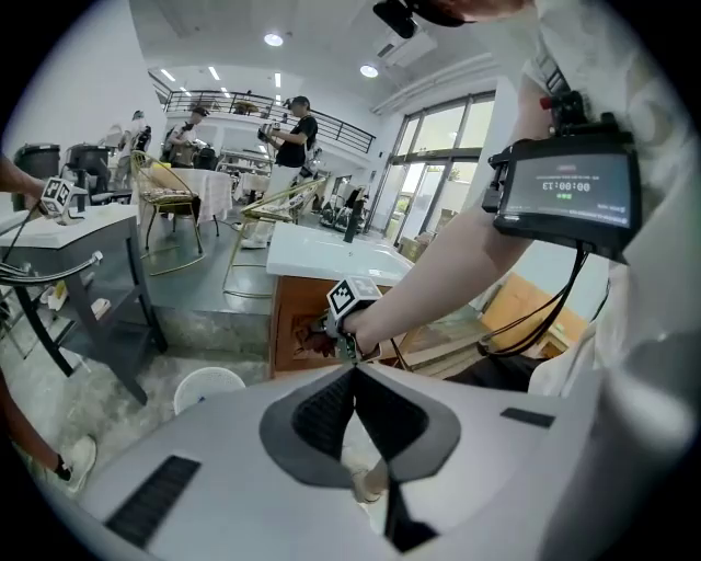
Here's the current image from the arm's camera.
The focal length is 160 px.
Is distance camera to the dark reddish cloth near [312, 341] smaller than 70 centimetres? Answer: yes
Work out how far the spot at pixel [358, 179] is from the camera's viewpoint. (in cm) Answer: About 537.2 centimetres.
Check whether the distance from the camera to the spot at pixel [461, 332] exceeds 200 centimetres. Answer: no
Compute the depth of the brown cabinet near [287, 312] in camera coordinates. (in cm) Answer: That's 38.2 centimetres.
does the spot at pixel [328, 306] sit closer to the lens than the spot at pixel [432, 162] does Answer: yes
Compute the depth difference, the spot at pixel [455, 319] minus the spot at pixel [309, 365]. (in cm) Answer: The spot at pixel [455, 319] is farther by 119.6 centimetres.
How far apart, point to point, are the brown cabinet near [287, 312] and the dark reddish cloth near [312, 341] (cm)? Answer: Straight line: 9.2 centimetres.
